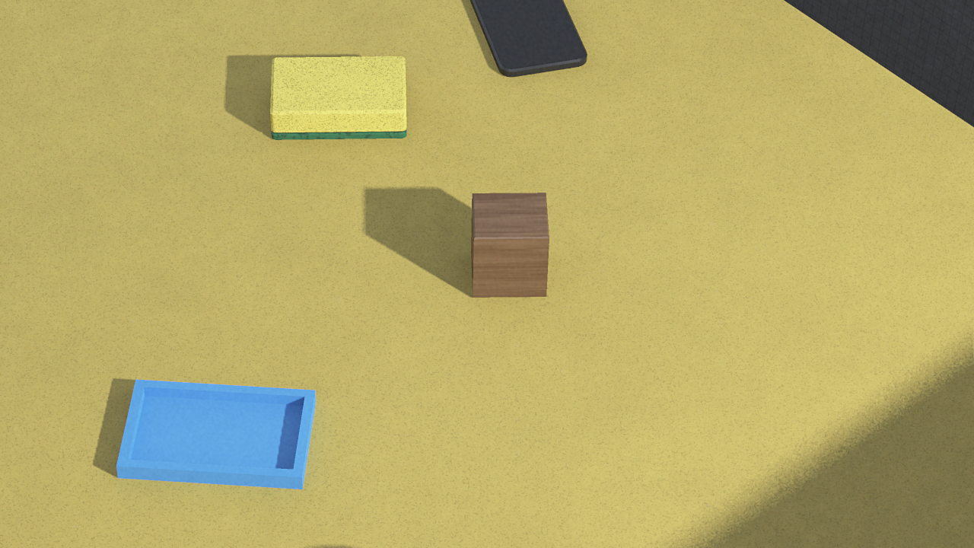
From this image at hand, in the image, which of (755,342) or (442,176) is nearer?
(755,342)

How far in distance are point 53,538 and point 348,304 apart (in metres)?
0.271

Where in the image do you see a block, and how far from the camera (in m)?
(509, 244), 1.668 m

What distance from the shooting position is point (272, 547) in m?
1.546

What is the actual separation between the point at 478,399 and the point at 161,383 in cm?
20.7

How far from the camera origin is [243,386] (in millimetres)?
1626

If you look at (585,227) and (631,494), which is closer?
(631,494)

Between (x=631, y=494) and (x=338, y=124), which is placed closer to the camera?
(x=631, y=494)

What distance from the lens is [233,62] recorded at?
1.877m

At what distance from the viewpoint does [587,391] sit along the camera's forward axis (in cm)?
164.4

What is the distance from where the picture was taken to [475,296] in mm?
1702

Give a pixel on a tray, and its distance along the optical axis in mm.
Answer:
[217,434], 1607 mm

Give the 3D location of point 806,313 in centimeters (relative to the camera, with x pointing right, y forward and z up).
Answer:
(21.8, 169.9, -2.7)

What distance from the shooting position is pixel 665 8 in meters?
1.932

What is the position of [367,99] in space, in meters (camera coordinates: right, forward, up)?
(-0.086, 1.808, 0.127)

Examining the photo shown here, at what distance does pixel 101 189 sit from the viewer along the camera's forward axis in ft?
5.822

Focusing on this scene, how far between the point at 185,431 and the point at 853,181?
523 millimetres

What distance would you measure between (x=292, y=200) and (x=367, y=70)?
0.412 feet

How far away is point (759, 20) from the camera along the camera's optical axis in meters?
1.924
